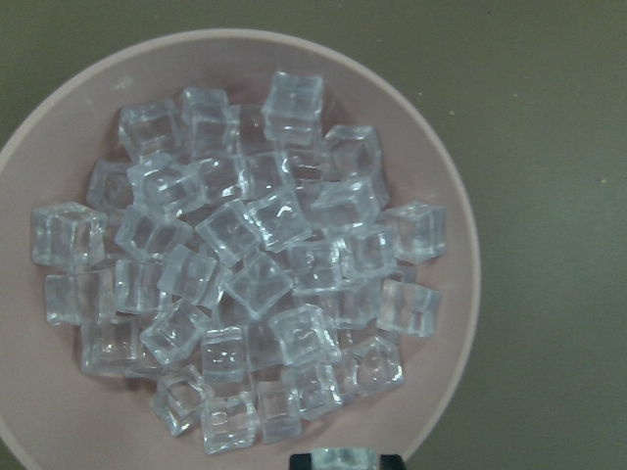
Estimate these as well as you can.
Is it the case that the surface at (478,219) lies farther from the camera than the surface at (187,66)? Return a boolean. True
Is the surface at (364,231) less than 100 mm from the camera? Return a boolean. False
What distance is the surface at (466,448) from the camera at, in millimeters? ~306 mm.
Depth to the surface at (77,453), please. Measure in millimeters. ~182 mm.
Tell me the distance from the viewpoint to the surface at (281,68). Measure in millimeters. ~196 mm.
